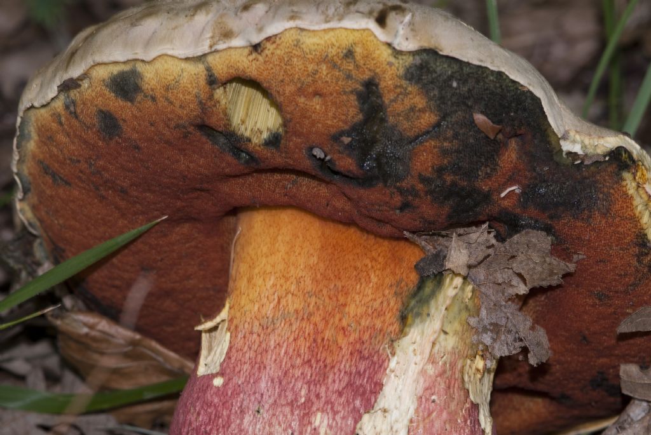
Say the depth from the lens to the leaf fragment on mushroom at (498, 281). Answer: 19.6 cm
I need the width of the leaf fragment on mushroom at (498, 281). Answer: 2.9 cm
